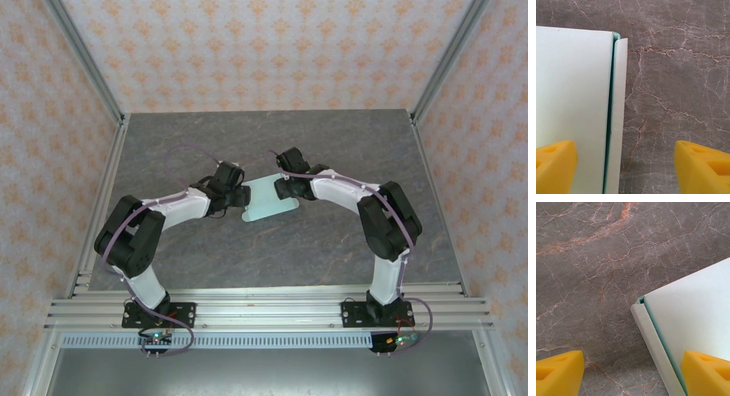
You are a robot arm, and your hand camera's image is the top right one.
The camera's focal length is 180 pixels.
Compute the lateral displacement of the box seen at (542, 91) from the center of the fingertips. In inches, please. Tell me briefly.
Around 1.8 in to the left.
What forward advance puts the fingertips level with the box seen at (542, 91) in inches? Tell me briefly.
Roughly 0.7 in ahead of the tips.
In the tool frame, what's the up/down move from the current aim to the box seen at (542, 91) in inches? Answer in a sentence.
It's 0.9 in up.
